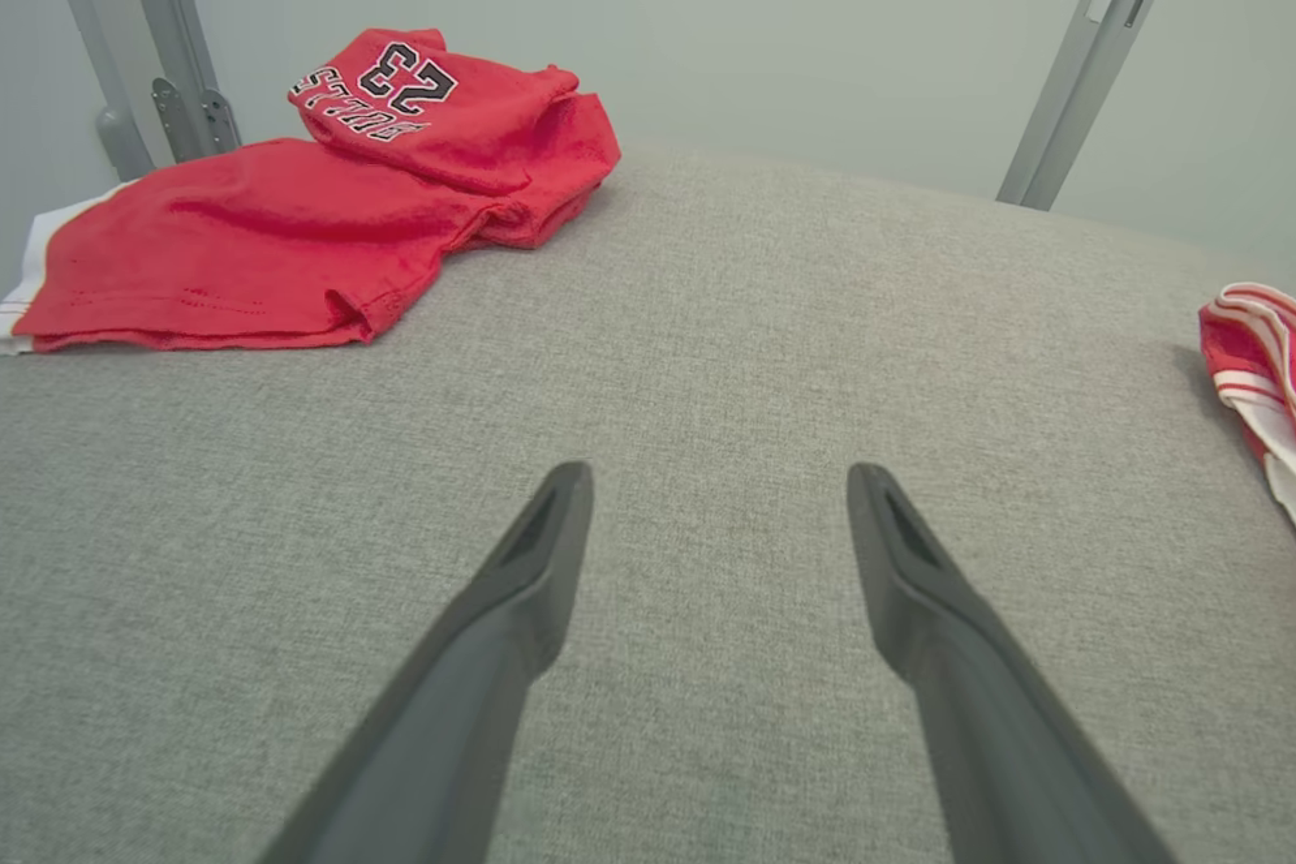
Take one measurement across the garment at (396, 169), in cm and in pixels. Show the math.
Actual size ≈ 22.4 cm
Endpoints: (95, 341), (567, 72)
Apparent size = √((567 - 95)² + (341 - 72)²) = 543 px
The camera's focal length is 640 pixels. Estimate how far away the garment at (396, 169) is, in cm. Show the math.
Depth = focal length · actual size / apparent size = 640 · 22.4 / 543 = 26.4 cm
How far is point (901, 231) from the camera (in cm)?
34.7
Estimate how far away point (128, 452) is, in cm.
18.9
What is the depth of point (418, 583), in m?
0.174
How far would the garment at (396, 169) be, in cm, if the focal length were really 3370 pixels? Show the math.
Depth = focal length · actual size / apparent size = 3370 · 22.4 / 543 = 139.0 cm
